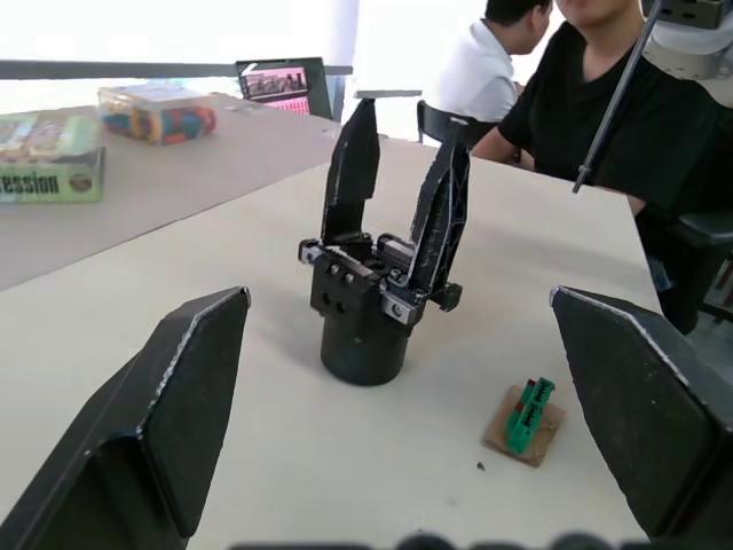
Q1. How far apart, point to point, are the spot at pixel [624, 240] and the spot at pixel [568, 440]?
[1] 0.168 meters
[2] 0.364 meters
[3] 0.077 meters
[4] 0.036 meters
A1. 2

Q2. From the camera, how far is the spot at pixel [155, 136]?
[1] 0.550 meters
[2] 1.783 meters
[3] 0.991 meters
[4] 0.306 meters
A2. 1

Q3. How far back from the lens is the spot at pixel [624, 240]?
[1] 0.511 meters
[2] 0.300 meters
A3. 1

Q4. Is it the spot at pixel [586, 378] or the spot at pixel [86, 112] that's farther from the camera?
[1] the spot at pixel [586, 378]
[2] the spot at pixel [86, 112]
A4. 2

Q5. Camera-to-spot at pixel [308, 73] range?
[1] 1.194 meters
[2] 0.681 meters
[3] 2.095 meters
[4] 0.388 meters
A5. 1

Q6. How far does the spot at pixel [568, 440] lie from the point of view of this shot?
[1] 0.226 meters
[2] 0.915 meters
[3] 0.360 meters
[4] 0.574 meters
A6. 1

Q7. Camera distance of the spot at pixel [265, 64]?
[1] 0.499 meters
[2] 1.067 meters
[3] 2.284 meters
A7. 2

